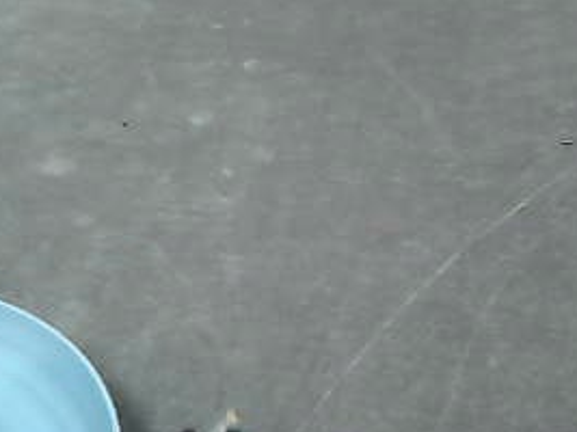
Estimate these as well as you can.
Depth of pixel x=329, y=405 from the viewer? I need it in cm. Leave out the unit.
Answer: 32.4
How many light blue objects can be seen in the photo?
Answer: One
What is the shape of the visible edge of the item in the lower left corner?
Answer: Curved, like part of a circle
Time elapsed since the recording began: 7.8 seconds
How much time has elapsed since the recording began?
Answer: 7.8 seconds
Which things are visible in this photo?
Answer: A grey, scuffed surface, part of a rounded object at the left, and a small, partly visible object at the bottom edge.
